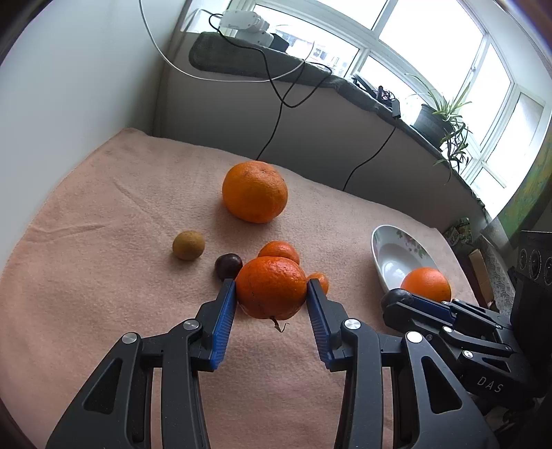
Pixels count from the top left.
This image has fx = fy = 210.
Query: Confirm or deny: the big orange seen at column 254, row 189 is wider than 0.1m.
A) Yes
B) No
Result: B
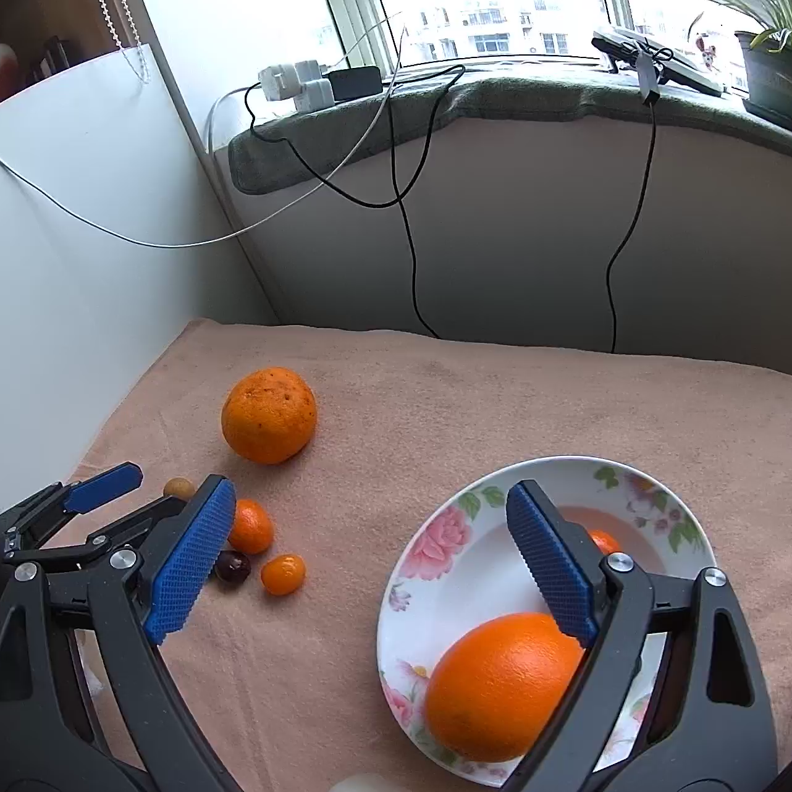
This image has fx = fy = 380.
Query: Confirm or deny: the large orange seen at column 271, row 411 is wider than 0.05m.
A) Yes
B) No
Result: A
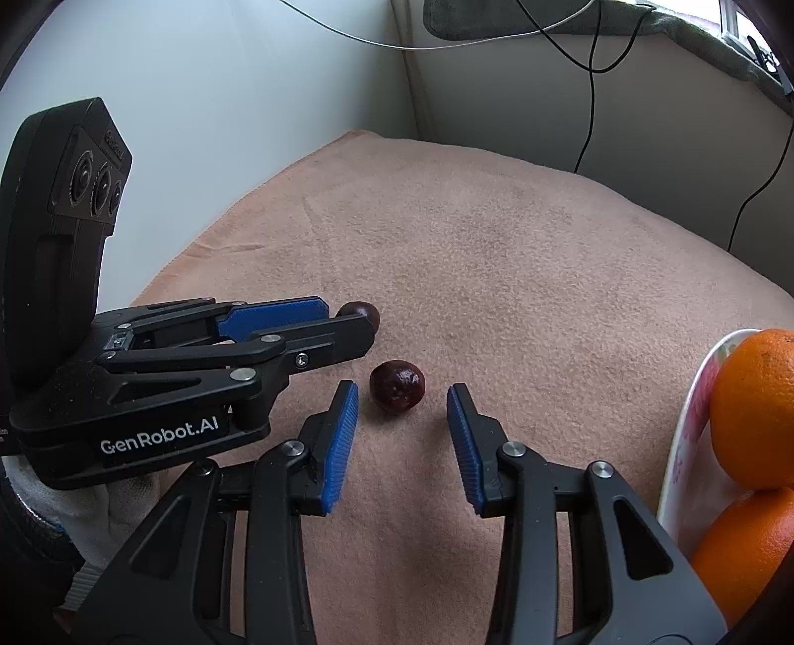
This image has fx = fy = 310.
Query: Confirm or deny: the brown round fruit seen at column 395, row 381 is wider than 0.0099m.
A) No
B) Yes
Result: B
